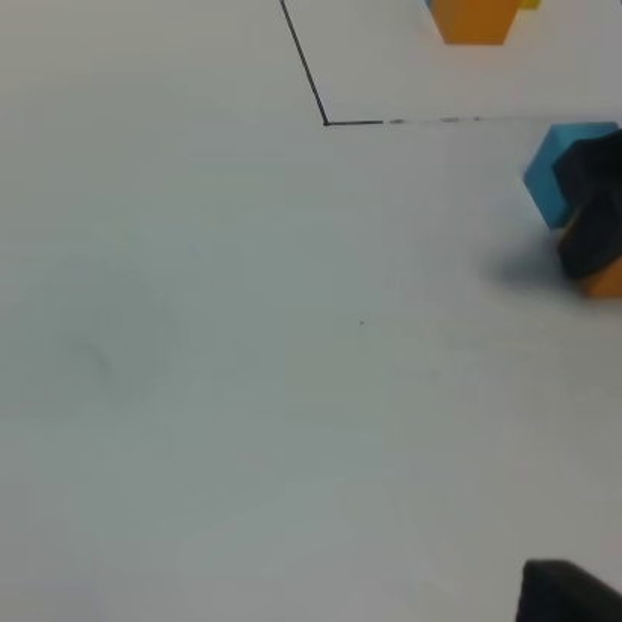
Right now, the blue block at 562,135 is 43 cm from the gripper tips.
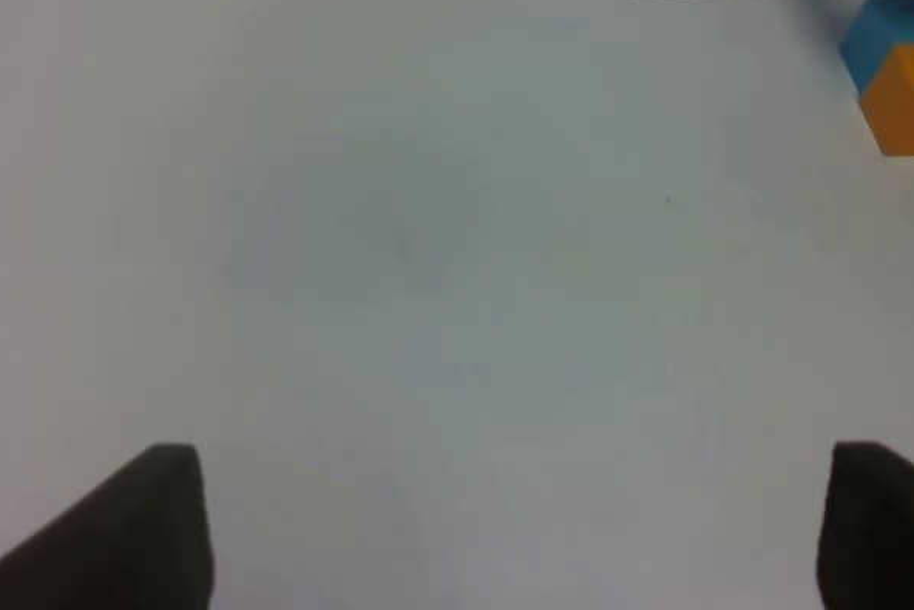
Right now, the blue block at 894,19 is 42 cm from the gripper tips.
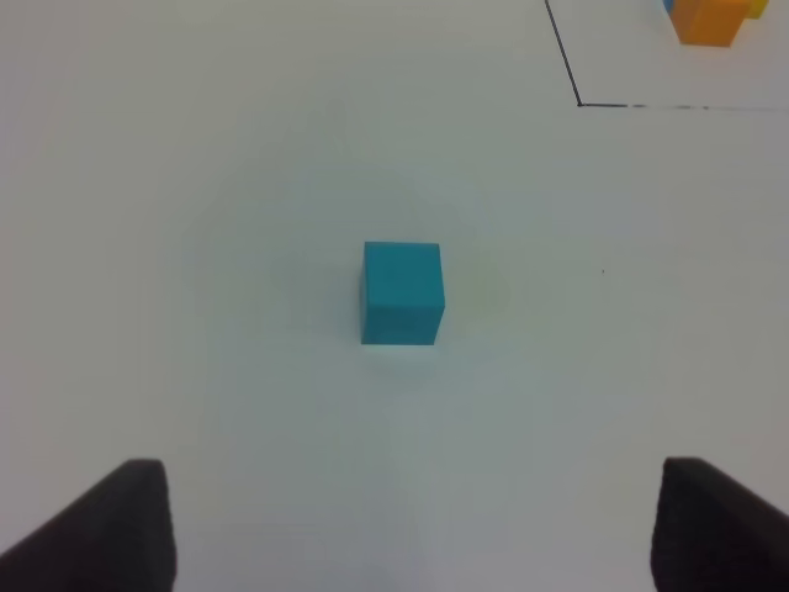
Right now, the blue block at 401,271 is 26 cm from the gripper tips.
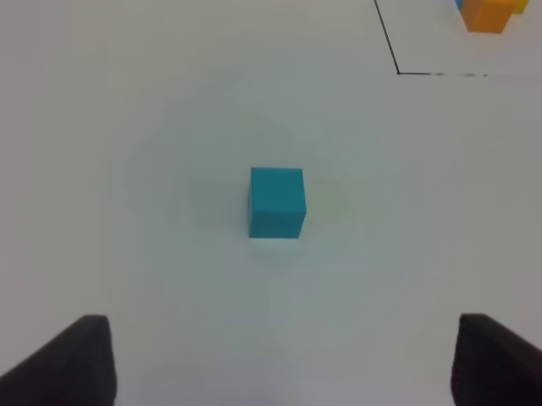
Right now, the blue block at 277,207 is 24 cm from the gripper tips.
